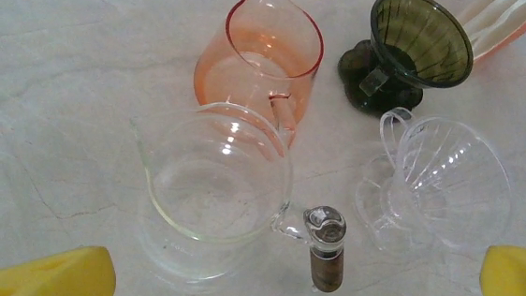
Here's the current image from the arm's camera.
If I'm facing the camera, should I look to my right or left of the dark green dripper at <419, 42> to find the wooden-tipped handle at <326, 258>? right
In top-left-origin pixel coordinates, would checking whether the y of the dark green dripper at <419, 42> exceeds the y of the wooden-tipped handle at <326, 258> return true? no
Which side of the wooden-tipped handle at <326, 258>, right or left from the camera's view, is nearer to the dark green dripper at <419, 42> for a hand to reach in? right
